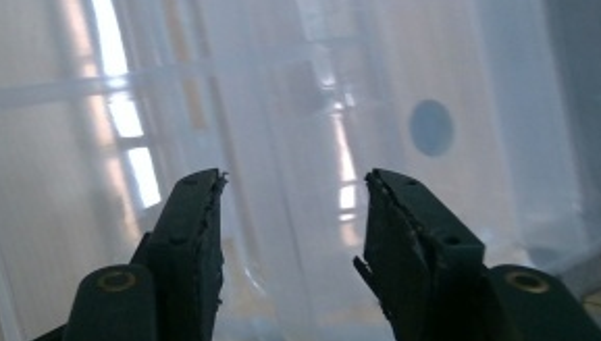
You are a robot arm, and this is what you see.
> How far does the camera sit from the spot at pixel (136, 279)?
I'd estimate 6.7 centimetres.
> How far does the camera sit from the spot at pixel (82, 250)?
I'd estimate 26.4 centimetres.
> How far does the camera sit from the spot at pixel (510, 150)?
I'd estimate 45.4 centimetres.
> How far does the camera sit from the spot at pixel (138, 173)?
I'd estimate 28.4 centimetres.
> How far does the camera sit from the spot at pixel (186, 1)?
I'd estimate 30.7 centimetres.
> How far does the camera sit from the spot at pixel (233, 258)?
I'd estimate 31.3 centimetres.
